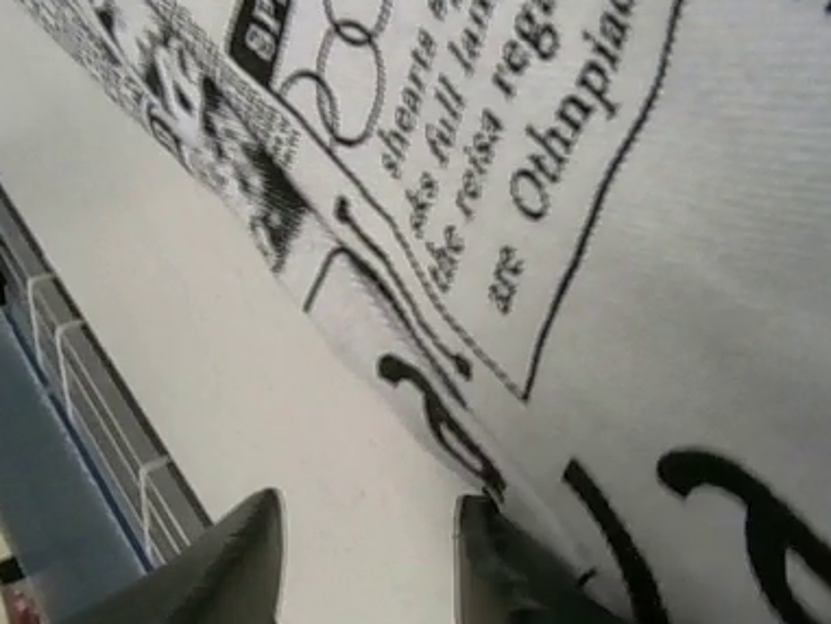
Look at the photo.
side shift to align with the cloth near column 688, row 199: 34 mm right
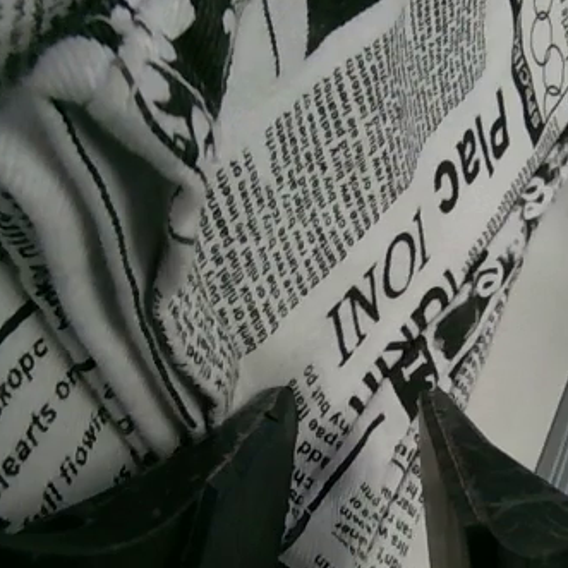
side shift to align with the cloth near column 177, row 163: 20 mm left
